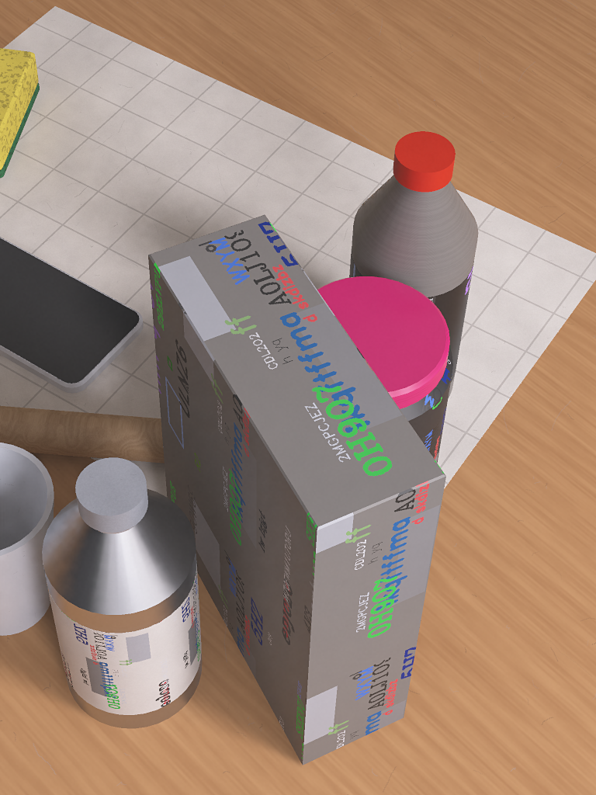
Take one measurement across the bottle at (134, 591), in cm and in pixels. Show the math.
Physical size ≈ 6.7 cm
Edge pixels: (49, 599), (197, 586)
Apparent size = √((197 − 49)² + (599 − 586)²) = 149 px
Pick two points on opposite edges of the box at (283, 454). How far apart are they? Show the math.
Physical size ≈ 23.8 cm
Edge pixels: (170, 247), (409, 685)
Apparent size = √((409 − 170)² + (685 − 247)²) = 499 px
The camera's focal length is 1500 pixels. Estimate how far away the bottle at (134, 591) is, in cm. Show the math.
Depth = focal length × physical size ÷ apparent size = 1500 × 6.7 ÷ 149 = 67.4 cm
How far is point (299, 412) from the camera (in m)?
0.60
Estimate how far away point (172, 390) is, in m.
0.70
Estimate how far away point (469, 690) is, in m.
0.76
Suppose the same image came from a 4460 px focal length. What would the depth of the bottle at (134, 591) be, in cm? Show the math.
Depth = focal length × physical size ÷ apparent size = 4460 × 6.7 ÷ 149 = 200.6 cm
